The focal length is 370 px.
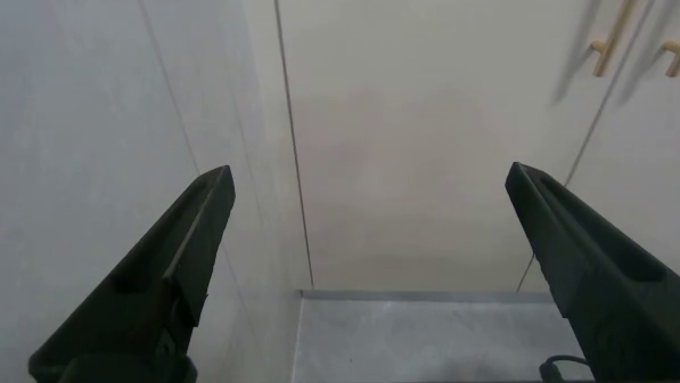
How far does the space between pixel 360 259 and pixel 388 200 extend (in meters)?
0.148

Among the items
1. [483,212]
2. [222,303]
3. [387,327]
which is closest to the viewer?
[222,303]

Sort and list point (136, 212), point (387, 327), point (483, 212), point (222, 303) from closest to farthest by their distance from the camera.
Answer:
point (136, 212)
point (222, 303)
point (483, 212)
point (387, 327)

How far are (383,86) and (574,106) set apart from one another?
222 millimetres

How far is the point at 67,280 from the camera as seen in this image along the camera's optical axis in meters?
0.161

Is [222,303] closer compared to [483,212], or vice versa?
[222,303]

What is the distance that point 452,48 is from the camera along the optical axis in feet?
1.260

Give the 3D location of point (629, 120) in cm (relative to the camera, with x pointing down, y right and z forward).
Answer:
(-8.4, 34.0, 42.7)

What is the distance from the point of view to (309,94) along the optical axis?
1.398ft

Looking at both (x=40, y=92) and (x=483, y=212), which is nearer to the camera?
(x=40, y=92)

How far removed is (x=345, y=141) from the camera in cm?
46.4

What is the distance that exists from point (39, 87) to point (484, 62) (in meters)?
0.379

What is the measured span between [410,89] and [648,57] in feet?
0.815

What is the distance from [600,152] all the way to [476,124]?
0.166 meters

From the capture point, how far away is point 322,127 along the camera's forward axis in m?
0.452

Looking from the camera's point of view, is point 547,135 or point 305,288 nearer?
point 547,135

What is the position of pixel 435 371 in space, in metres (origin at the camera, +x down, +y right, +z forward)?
(0.339, 0.181, 0.694)

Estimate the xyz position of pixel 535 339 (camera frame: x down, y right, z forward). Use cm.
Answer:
(29.7, 39.4, 73.4)

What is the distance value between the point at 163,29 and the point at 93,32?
0.068 metres

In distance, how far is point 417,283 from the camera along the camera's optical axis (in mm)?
669

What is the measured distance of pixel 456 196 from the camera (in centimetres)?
51.6

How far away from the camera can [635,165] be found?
46.6cm

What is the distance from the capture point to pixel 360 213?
54.7 cm
